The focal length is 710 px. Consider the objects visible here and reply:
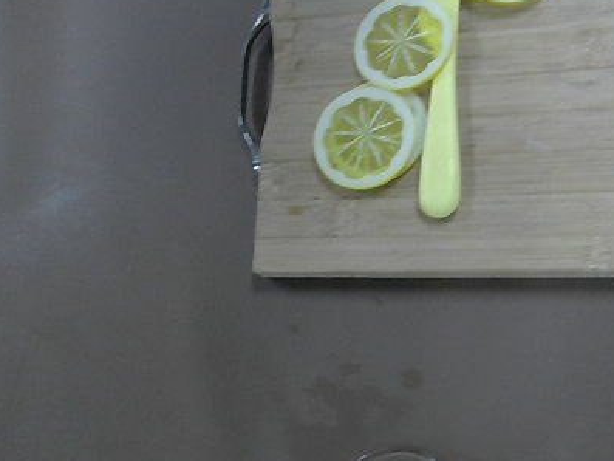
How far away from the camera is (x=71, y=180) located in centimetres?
47.7

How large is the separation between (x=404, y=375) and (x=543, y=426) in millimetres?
76

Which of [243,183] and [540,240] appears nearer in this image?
[540,240]

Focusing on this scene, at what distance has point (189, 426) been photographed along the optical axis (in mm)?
419

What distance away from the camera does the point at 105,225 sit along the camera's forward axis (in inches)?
18.21

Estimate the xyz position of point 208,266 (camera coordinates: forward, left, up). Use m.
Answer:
(0.436, 0.060, -0.022)

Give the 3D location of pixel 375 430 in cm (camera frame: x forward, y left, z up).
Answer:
(38.6, -3.7, -10.8)

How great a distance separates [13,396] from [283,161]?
8.89 inches

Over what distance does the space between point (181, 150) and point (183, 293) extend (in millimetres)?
91

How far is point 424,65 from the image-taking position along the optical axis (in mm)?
396

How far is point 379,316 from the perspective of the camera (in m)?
0.40

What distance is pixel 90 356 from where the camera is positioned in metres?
0.45

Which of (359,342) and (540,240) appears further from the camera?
(359,342)

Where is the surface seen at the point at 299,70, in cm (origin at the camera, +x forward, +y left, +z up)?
(42.9, 0.5, 9.6)

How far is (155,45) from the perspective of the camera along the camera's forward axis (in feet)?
1.57

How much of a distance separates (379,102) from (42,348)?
259 mm

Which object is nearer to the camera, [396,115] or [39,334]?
[396,115]

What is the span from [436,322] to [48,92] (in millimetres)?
307

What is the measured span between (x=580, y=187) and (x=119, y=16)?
1.060 ft

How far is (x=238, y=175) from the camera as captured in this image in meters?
0.44

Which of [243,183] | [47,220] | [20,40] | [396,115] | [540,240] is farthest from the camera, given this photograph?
[20,40]

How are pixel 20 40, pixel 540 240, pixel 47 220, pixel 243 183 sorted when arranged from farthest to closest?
pixel 20 40 > pixel 47 220 > pixel 243 183 > pixel 540 240

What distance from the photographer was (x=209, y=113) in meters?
0.46
